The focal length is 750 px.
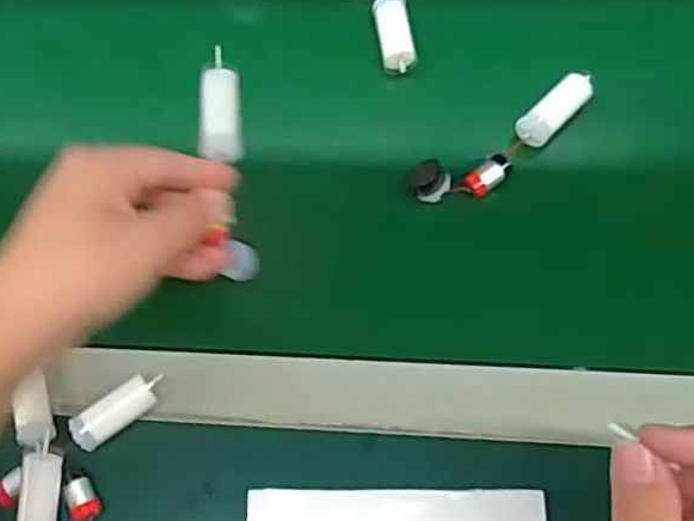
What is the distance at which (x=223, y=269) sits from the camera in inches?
16.52

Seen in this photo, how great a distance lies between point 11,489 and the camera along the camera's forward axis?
1.239ft

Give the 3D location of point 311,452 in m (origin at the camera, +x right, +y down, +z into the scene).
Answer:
(-0.020, 0.105, 0.406)

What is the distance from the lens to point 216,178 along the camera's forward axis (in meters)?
0.397

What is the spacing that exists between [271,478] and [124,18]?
1.315ft

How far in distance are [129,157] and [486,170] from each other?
0.221 meters

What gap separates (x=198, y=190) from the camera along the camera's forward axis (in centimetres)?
39.0

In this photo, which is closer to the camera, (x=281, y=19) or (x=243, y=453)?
(x=243, y=453)

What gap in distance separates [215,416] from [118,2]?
0.366 meters

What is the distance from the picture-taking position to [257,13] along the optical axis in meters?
0.627

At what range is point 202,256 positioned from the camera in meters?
0.400

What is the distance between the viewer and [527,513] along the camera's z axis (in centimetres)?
38.9

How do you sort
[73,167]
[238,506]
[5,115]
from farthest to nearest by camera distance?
[5,115] → [238,506] → [73,167]

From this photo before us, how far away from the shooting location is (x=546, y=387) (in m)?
0.436

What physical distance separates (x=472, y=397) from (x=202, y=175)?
0.641 ft

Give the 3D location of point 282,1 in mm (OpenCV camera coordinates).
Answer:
(-55, -208, 628)

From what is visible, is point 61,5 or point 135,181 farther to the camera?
point 61,5

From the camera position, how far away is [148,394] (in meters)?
0.403

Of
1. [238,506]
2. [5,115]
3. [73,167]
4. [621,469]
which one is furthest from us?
[5,115]

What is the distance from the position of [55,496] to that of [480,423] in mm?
230

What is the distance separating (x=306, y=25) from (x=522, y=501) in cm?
42.0

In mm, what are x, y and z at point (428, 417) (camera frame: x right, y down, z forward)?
(44, 87, 422)

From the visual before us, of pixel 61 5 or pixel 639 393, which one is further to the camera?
pixel 61 5
